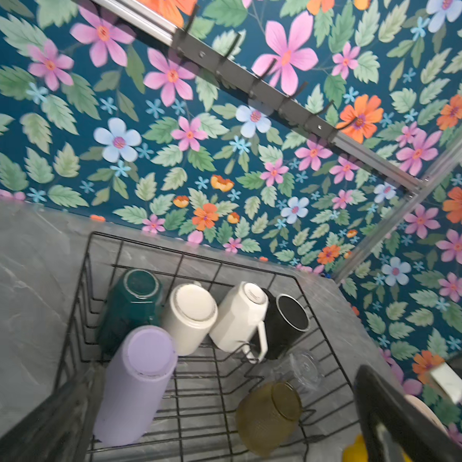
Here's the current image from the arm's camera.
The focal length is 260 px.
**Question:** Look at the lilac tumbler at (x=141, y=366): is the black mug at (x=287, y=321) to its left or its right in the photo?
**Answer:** right

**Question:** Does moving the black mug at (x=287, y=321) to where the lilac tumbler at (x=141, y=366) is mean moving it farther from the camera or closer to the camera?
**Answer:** closer

